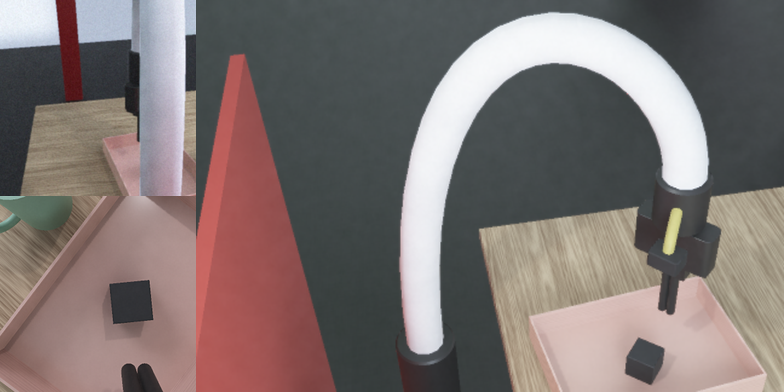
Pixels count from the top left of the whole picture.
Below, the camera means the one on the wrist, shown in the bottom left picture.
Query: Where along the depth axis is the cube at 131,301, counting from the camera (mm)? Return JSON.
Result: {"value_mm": 197}
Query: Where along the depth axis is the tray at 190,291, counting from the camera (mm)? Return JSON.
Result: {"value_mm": 232}
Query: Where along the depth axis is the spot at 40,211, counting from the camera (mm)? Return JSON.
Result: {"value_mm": 187}
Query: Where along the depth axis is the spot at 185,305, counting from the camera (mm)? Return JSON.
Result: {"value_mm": 233}
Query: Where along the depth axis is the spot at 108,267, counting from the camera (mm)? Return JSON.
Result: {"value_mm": 238}
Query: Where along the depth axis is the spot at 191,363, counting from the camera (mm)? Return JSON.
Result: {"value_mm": 236}
